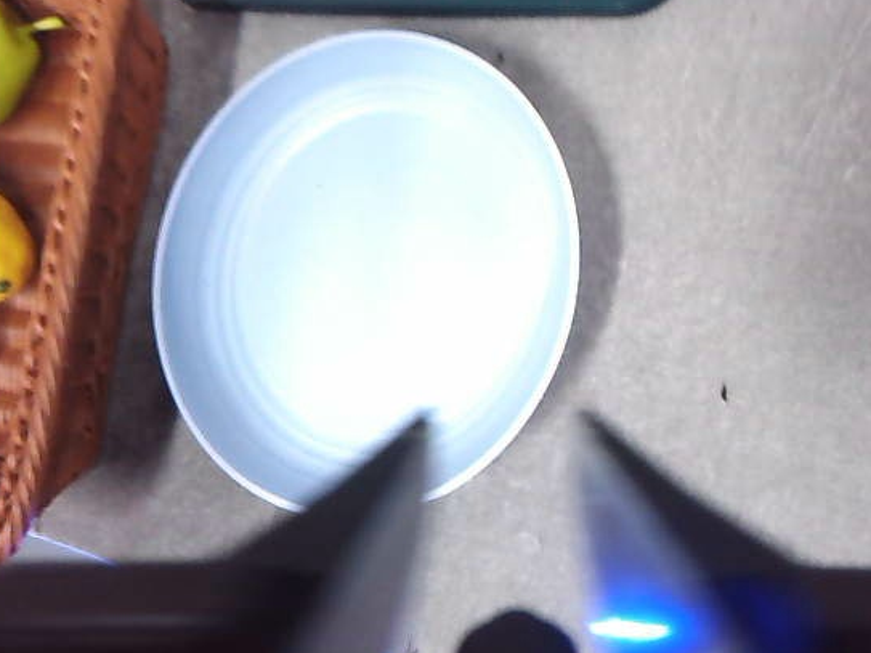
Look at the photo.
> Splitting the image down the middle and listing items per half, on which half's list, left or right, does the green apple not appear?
Right
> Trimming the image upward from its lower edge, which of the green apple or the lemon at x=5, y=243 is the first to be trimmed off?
The lemon
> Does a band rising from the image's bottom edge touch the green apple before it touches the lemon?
No
